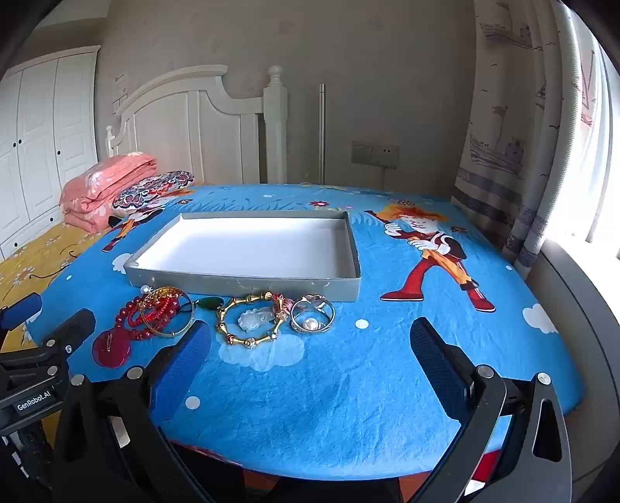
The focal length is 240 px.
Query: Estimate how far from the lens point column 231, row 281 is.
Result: 23.2cm
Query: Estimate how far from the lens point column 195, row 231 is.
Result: 36.6cm
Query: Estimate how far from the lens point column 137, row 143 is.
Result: 109.3cm
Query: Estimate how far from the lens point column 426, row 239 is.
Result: 36.7cm
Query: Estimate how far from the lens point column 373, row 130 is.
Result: 77.0cm
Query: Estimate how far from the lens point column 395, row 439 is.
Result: 12.2cm
